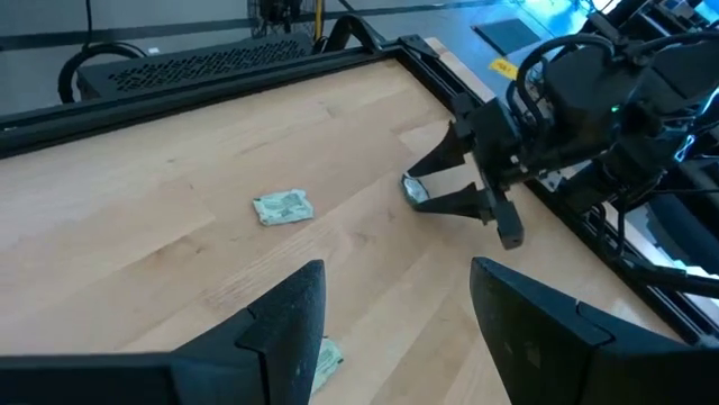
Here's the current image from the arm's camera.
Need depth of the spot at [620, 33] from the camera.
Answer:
Roughly 36.0 in.
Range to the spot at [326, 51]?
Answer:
Roughly 22.5 in.
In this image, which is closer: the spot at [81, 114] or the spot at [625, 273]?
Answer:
The spot at [81, 114].
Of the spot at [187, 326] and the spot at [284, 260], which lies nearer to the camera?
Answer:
The spot at [187, 326].
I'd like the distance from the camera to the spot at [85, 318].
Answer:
Roughly 8.9 in.
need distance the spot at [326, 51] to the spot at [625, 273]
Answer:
Roughly 22.3 in.
